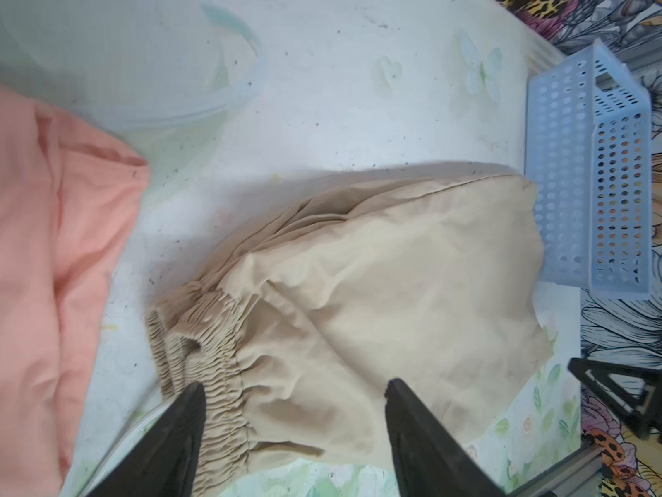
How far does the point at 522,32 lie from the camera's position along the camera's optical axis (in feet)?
1.623

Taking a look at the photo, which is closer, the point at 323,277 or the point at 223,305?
the point at 223,305

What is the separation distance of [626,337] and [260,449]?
2.535 ft

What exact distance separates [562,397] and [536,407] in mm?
97

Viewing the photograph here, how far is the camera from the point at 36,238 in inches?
5.39

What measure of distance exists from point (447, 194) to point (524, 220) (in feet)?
0.622

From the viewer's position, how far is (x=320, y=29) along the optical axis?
0.277 meters

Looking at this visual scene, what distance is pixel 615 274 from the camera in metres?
0.586

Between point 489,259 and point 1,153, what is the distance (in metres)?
0.468

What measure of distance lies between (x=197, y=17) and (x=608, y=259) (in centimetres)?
75.8

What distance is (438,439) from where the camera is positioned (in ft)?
0.237

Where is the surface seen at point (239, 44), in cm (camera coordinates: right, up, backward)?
(-8.1, 16.6, -23.0)

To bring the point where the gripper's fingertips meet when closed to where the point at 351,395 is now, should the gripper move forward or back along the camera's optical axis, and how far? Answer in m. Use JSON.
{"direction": "forward", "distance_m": 0.123}

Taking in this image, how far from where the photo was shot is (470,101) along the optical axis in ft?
1.362

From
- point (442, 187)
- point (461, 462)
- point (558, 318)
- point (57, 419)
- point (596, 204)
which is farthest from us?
point (596, 204)

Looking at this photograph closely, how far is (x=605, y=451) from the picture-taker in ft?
2.169

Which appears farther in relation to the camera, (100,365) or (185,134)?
(185,134)

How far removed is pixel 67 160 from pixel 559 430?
0.777 metres

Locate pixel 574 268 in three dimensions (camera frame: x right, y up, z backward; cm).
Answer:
(33.1, -2.5, -42.9)

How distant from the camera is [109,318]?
18.1 centimetres

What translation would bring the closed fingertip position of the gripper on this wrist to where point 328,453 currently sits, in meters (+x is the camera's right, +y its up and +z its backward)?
(0.009, -0.094, -0.118)

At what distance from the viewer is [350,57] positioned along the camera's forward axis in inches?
11.73

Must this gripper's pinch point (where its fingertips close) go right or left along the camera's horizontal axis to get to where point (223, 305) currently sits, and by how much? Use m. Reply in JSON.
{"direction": "left", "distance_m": 0.057}

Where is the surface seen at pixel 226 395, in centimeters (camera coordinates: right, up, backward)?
(-7.1, -9.2, -18.3)

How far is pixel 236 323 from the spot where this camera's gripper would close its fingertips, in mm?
106

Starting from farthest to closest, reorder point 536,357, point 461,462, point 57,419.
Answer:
point 536,357 > point 57,419 > point 461,462

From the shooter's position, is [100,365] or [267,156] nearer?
[100,365]
